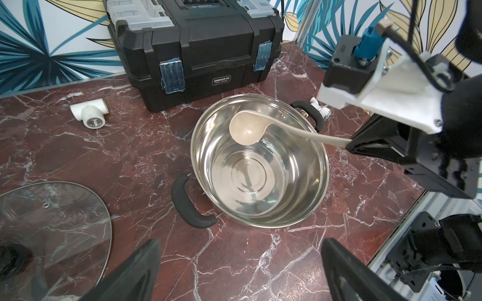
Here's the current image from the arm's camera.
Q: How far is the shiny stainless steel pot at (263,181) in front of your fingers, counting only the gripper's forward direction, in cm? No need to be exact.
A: Approximately 27 centimeters.
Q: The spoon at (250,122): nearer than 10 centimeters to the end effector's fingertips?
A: No.
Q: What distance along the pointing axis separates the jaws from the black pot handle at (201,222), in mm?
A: 99 millimeters.
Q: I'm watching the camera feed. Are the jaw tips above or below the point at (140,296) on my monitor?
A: The jaw tips appear above the point at (140,296) in the camera image.
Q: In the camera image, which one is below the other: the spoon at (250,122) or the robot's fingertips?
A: In the camera image, the robot's fingertips are below the spoon at (250,122).
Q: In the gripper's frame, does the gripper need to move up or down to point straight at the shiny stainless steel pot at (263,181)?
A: It's down.
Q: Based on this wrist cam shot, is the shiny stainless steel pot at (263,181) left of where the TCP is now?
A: No.
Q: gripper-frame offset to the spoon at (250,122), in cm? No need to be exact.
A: Using the gripper's own axes, the move from the fingertips to the spoon at (250,122) is 2 centimeters to the right, 3 centimeters down and 29 centimeters forward.
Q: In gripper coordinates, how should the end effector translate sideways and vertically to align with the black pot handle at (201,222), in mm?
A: It's 52 millimeters to the left and 95 millimeters down in the gripper's frame.
